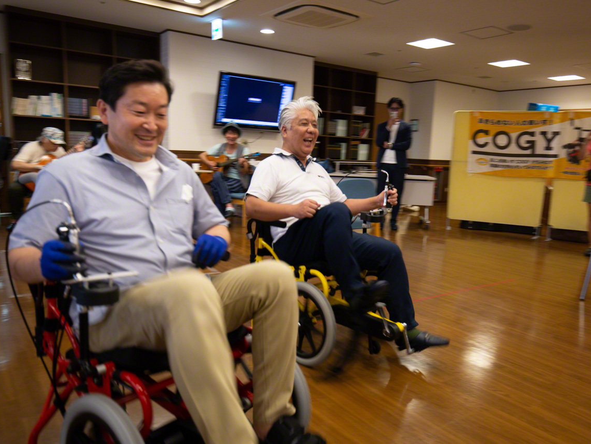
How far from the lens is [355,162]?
861cm

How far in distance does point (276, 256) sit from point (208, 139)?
4942 mm

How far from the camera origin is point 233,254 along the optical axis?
386 cm

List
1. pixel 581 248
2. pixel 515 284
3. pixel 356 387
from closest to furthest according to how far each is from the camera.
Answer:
pixel 356 387
pixel 515 284
pixel 581 248

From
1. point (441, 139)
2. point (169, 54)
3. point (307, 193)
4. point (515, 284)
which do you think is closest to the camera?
point (307, 193)

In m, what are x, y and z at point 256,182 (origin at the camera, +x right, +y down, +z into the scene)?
(-0.19, -0.19, 2.11)

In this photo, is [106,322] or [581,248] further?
[581,248]

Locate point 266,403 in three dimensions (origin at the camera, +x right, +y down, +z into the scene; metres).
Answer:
(-0.07, 0.45, 1.08)

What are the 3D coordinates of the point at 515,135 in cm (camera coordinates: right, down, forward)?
(267, -105, 541)

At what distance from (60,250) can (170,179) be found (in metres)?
0.42

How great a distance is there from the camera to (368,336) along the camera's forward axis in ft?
6.99

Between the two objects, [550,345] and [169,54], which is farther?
[169,54]

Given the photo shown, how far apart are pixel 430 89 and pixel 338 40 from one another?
3.81m

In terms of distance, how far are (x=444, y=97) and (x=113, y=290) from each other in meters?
9.89

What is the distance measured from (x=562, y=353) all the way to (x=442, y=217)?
506 centimetres

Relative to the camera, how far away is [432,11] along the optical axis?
509cm

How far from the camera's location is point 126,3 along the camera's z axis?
5032mm

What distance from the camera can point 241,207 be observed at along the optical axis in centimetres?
564

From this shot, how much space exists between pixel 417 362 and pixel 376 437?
66 cm

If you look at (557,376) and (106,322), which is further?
(557,376)

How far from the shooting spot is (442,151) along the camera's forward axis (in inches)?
389

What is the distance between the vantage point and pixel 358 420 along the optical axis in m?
1.56

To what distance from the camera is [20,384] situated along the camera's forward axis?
169cm
